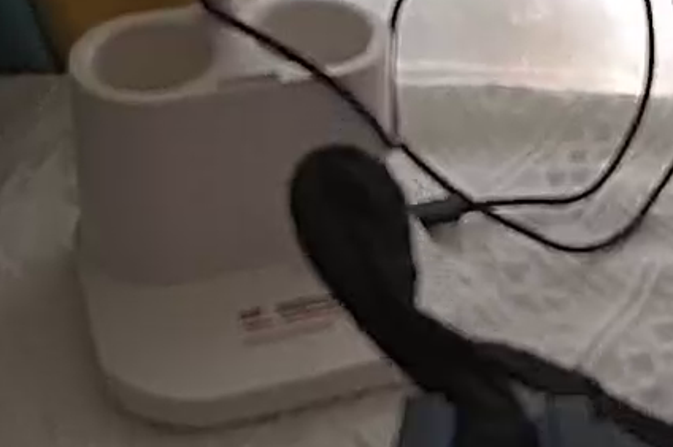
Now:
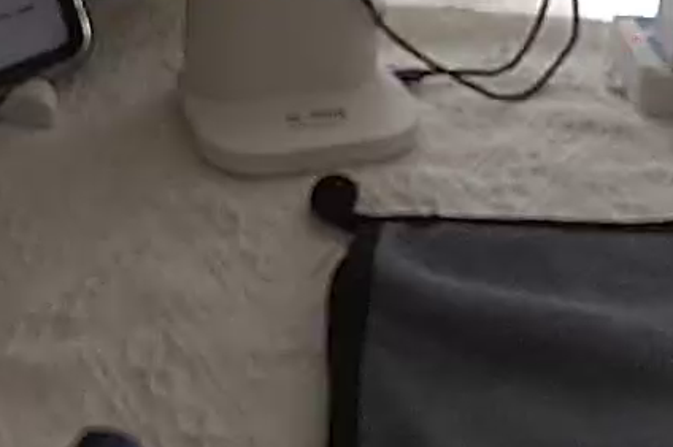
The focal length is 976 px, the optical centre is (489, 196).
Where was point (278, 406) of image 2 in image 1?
out of view
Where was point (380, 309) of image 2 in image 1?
out of view
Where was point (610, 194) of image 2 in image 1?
out of view
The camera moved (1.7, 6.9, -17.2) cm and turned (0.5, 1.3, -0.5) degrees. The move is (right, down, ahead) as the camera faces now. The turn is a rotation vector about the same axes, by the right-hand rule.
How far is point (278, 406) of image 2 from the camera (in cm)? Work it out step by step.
Match in image 1: out of view, so can't triangulate
Depth by eye ≈ 29.8 cm
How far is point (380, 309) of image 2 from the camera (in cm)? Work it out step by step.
Match in image 1: out of view, so can't triangulate
Depth by eye ≈ 32.1 cm
